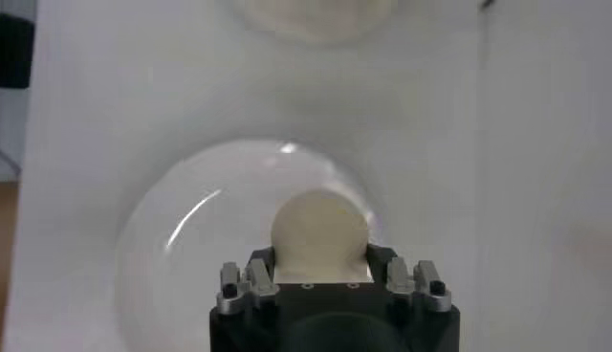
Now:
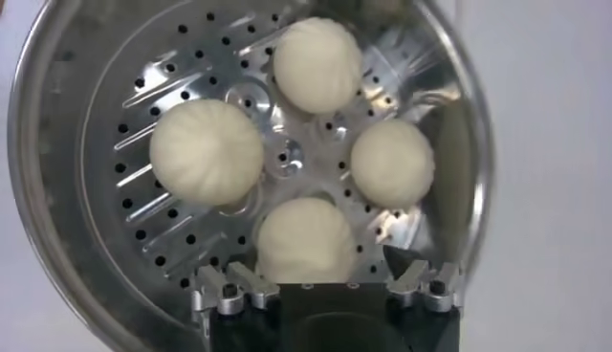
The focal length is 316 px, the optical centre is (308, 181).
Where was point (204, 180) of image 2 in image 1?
out of view
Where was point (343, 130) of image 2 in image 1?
out of view
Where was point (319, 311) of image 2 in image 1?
on the gripper
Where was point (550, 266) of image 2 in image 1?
out of view
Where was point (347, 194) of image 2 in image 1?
out of view
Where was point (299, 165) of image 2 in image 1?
out of view
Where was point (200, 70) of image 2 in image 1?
out of view
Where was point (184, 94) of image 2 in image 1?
out of view
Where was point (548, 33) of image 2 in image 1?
out of view
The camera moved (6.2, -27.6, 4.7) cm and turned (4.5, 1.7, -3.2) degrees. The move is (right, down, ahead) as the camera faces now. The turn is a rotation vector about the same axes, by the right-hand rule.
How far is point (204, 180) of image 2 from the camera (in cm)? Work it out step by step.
Match in image 1: out of view, so can't triangulate
Depth ≈ 19.4 cm
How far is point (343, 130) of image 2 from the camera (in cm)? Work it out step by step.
Match in image 1: out of view, so can't triangulate
Depth ≈ 27.5 cm
